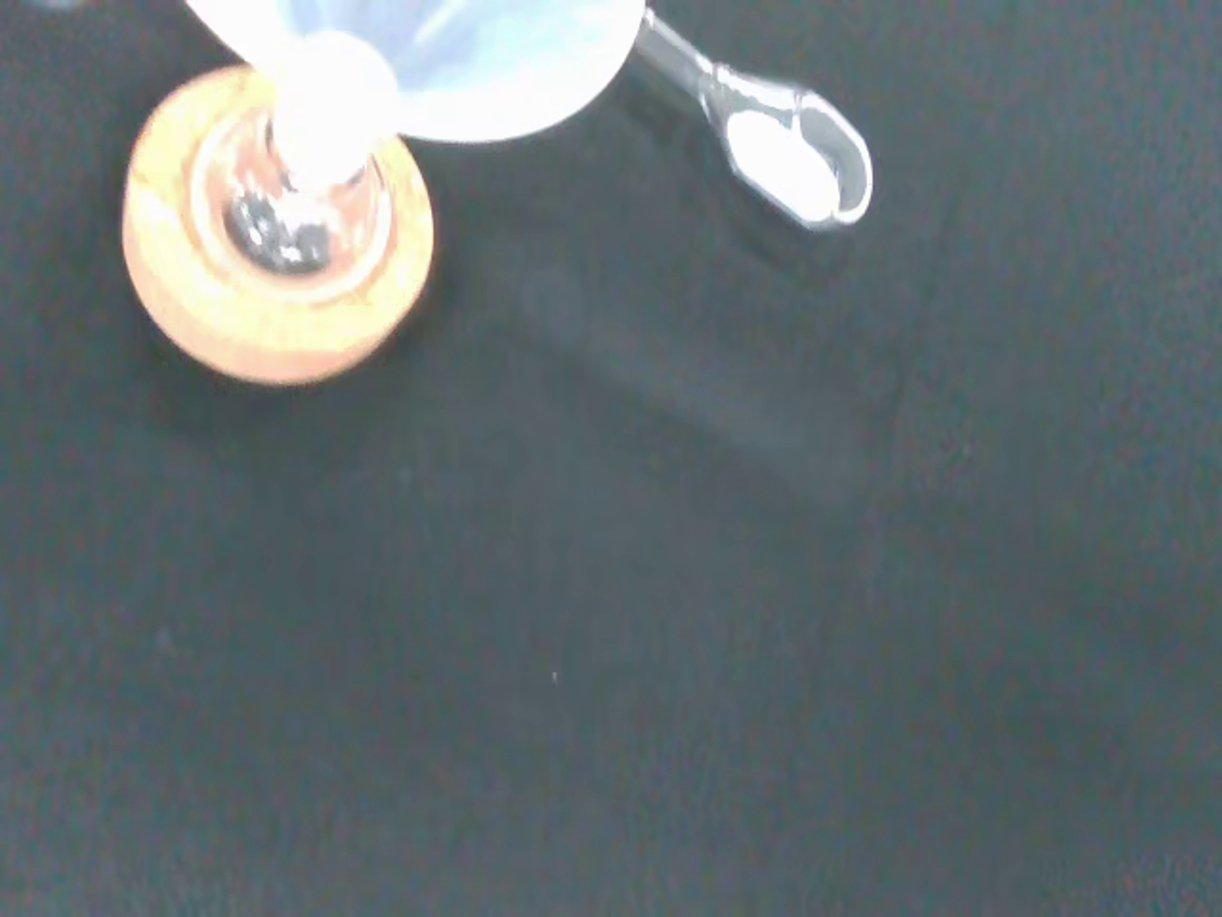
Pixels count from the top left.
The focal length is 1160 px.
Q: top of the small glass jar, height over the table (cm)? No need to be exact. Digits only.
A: 5
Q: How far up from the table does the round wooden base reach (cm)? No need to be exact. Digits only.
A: 3
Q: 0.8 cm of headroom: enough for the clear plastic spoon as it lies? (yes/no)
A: no
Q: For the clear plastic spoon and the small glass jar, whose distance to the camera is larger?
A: clear plastic spoon
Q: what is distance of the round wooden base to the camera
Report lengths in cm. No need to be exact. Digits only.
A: 30
